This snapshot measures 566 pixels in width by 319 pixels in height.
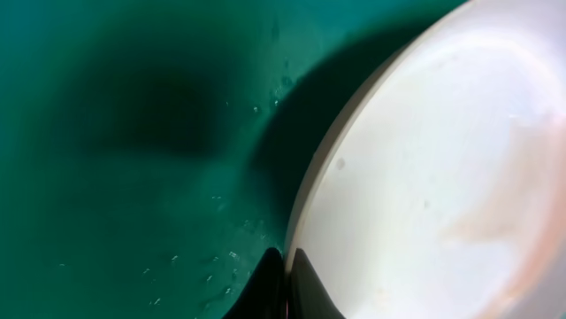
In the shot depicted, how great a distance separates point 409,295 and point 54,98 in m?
0.160

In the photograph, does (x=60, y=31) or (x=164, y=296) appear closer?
(x=60, y=31)

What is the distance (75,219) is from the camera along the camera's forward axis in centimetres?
12.2

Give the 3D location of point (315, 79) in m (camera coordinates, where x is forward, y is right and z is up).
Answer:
(0.123, 0.013, 0.035)

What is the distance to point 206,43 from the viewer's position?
112 millimetres

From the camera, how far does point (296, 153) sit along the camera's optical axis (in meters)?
0.131

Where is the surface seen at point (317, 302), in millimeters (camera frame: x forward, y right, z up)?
(60, 7, -30)

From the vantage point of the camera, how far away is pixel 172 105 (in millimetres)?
116

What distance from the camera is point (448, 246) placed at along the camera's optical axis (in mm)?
115

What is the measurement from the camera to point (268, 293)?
0.064m

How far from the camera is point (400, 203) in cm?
10.7

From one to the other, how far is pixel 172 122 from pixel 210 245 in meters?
0.060

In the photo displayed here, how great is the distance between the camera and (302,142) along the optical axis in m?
0.130

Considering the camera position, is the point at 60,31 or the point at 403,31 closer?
the point at 60,31

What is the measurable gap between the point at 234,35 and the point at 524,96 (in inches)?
4.35

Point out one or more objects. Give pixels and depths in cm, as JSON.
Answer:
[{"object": "tray", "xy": [107, 159], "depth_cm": 11.7}]

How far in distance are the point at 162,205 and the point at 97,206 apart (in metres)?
0.026
